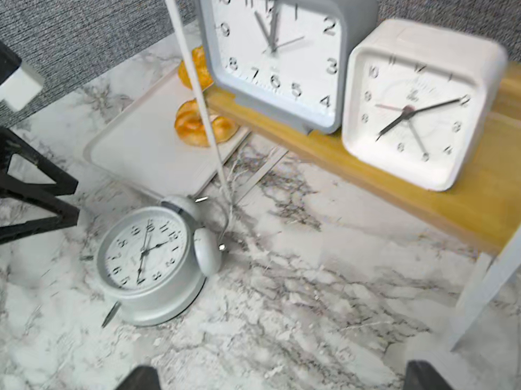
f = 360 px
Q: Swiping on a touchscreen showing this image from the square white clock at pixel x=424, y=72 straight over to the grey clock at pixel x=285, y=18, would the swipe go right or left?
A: left
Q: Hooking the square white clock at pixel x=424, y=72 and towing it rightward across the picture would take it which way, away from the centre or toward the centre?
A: away from the centre
